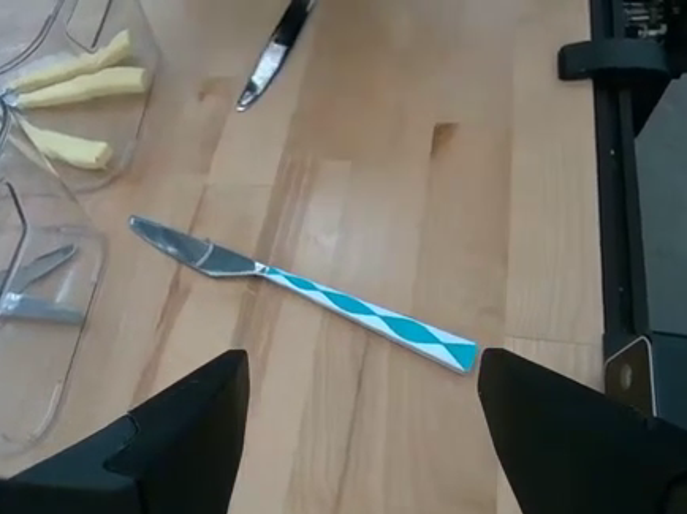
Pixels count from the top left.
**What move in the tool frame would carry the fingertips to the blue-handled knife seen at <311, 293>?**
13 millimeters left, 40 millimeters down, 161 millimeters forward

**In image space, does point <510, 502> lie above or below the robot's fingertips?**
below

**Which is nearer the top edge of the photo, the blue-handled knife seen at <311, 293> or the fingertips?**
the blue-handled knife seen at <311, 293>

